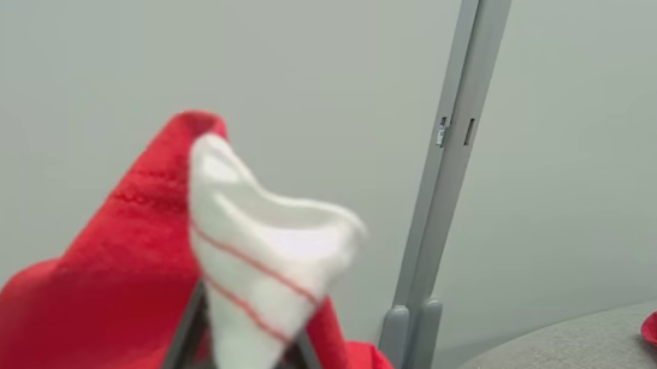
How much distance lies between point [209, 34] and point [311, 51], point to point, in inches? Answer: 4.6
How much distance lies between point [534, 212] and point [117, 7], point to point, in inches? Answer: 27.1
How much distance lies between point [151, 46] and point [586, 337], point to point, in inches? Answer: 18.9
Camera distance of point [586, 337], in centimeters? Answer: 58.1
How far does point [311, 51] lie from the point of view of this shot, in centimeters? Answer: 61.3
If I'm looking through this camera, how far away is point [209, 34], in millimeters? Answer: 538
